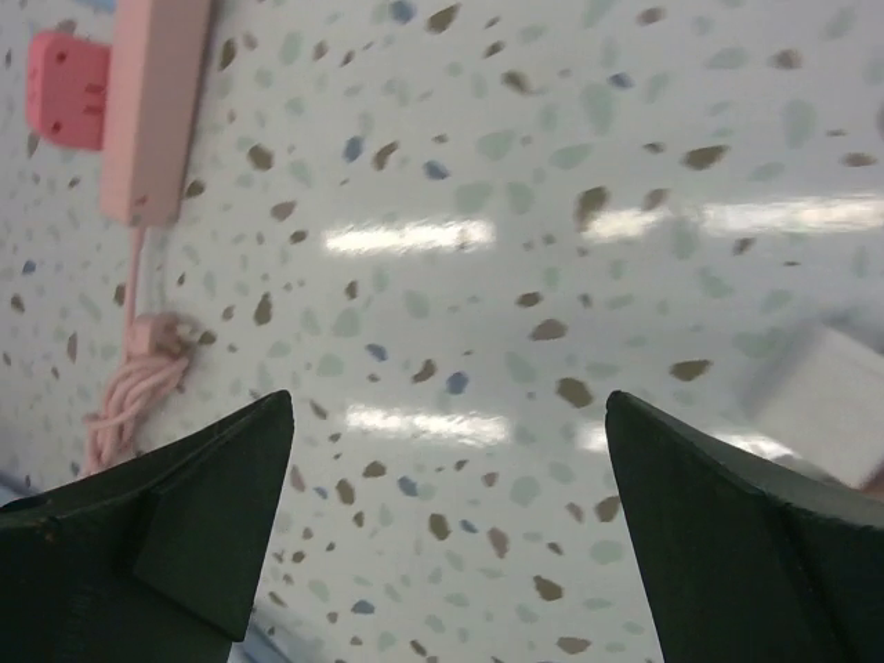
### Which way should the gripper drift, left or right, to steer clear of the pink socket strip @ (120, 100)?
Right

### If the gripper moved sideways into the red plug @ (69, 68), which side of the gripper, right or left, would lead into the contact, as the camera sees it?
Left

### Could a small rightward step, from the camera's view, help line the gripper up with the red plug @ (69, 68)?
No

